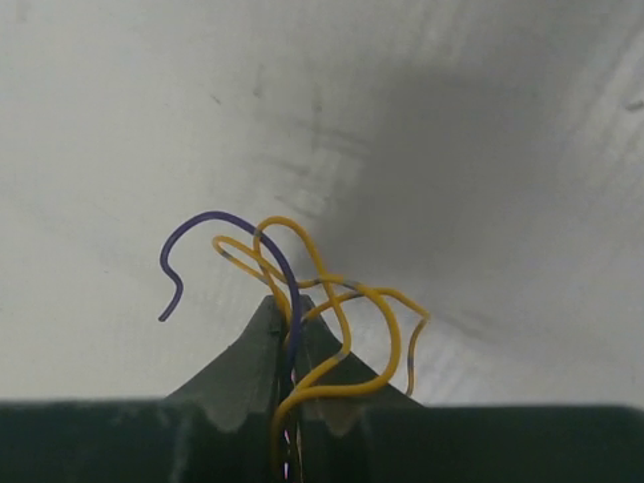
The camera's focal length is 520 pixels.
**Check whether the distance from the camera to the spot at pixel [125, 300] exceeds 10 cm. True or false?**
true

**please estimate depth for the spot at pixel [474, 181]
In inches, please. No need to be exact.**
5 in

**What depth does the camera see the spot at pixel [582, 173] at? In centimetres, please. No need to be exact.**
12 cm

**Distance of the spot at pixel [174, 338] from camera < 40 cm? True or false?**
true

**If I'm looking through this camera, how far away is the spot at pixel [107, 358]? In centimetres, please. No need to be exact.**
20 cm

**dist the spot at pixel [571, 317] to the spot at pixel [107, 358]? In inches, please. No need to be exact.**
6 in

